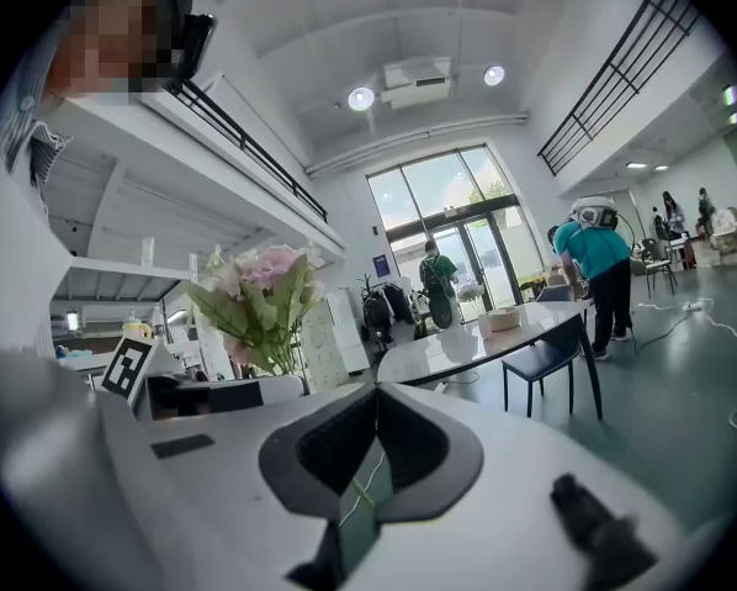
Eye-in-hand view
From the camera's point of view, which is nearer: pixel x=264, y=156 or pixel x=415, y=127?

Pixel x=264, y=156

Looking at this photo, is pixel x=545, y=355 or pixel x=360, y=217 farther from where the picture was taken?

Pixel x=360, y=217

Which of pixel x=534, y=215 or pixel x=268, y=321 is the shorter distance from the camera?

Pixel x=268, y=321

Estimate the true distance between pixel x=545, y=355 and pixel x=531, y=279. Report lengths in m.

4.01m

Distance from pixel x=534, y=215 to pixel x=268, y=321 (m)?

5.60m

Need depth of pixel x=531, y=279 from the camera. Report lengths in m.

3.60m

